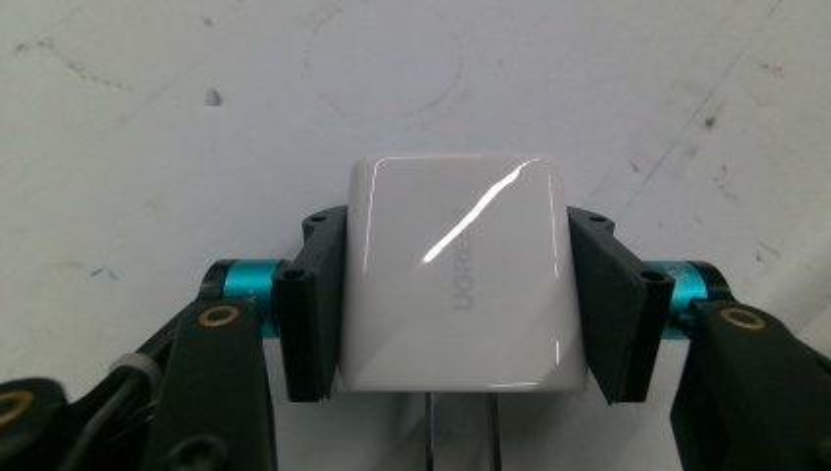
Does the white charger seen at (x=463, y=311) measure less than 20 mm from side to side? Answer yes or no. No
